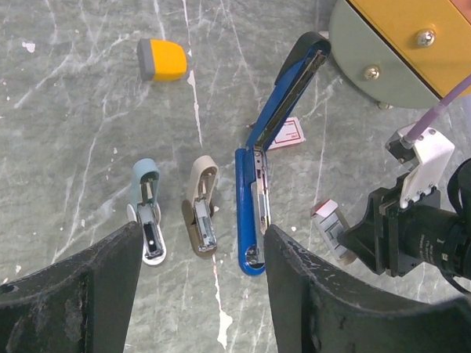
width of the orange-yellow block at (x=162, y=58) in scene: 54 mm
spatial distance the blue stapler at (x=310, y=52) to the beige staple remover at (x=197, y=203): 185 mm
